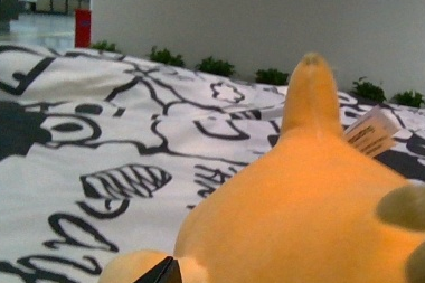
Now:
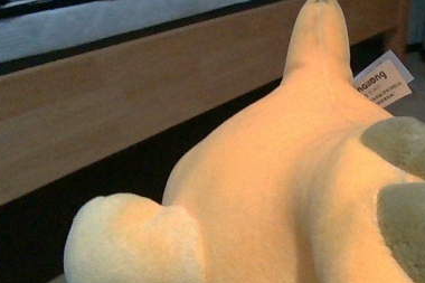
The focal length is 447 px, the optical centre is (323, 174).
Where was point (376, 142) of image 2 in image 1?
moved
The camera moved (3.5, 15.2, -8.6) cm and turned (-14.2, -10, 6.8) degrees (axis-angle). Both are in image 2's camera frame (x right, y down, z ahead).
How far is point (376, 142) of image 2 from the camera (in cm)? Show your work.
In image 1: it moved, so can't triangulate
Depth by eye ≈ 8.6 cm
